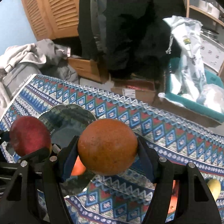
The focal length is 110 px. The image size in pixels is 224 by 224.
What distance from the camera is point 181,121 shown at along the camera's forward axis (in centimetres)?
24.2

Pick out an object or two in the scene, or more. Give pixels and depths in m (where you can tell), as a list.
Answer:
- apple (30, 136): 0.115 m
- yellow fruit (214, 186)

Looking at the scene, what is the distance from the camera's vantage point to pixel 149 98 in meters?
0.586

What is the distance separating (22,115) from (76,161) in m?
0.348

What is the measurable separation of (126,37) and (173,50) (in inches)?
9.27

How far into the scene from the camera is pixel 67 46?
2.463ft

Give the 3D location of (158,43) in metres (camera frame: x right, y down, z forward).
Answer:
(0.199, -0.289, 0.352)

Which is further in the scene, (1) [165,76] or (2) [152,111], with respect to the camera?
(1) [165,76]

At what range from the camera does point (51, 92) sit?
351 mm

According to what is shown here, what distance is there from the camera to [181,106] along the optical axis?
34.3 centimetres

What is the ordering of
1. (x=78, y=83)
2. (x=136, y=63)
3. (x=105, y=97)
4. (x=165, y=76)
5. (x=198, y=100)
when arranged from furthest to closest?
(x=78, y=83) > (x=136, y=63) > (x=165, y=76) > (x=198, y=100) > (x=105, y=97)

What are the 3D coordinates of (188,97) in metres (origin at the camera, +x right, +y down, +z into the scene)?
(0.316, -0.059, 0.353)

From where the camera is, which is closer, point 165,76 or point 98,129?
point 98,129

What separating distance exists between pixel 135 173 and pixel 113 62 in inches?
17.00

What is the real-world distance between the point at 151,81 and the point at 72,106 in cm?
55.4

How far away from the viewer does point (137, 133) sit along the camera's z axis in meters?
0.233

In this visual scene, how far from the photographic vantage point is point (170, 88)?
1.110ft

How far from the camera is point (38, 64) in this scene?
446mm
